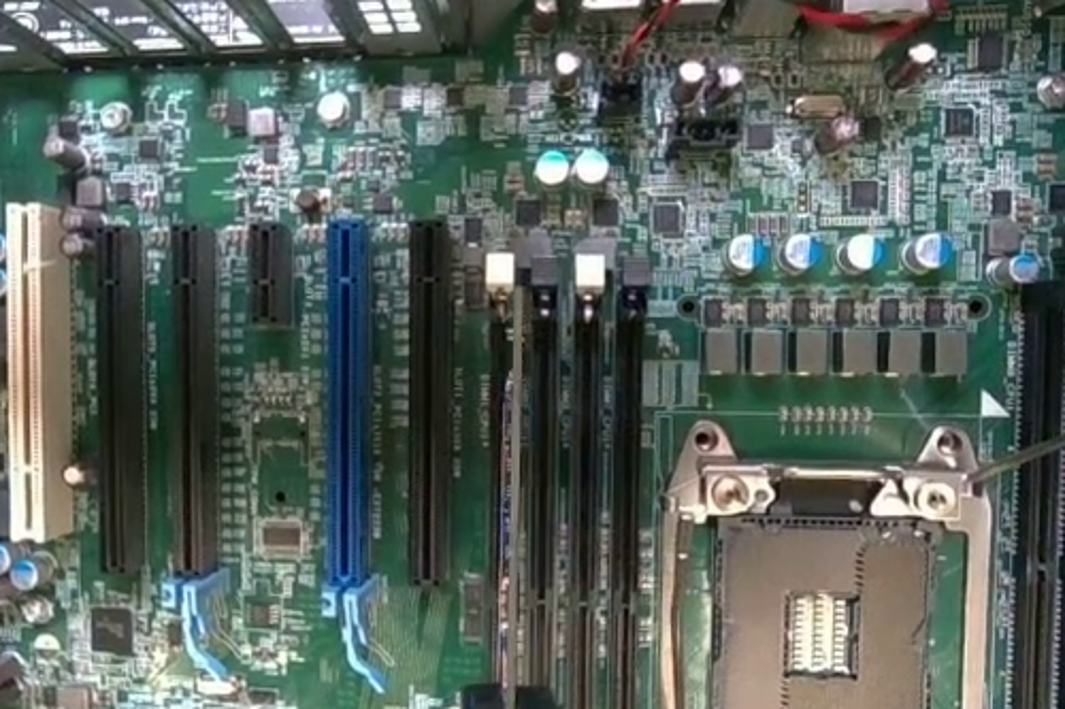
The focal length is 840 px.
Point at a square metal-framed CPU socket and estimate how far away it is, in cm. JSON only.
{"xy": [823, 631], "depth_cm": 20.4}
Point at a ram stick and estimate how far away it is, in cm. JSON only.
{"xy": [501, 469], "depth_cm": 21.1}
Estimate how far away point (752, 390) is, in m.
0.20
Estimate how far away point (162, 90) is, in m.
0.22
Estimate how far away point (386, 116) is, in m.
0.21
